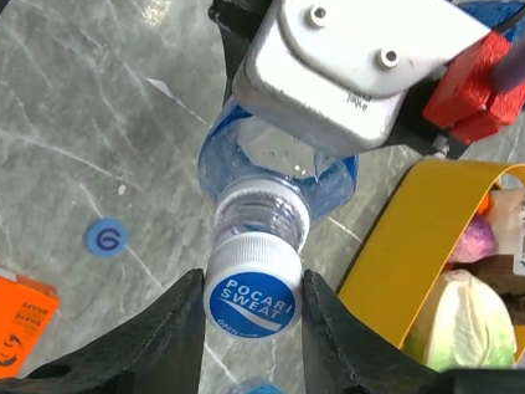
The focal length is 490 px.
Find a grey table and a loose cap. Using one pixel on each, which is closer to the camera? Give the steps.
Grey table: at (14, 138), depth ≈ 34.4 cm
Loose cap: at (108, 239), depth ≈ 39.2 cm
Compare the depths: 34.4 < 39.2
Closer to the camera: grey table
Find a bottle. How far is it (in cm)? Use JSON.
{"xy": [263, 219], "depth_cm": 15.2}
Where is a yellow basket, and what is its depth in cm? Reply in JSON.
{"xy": [391, 250], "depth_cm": 50.1}
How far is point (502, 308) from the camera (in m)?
0.462
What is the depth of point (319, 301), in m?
0.114
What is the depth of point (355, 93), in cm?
12.2
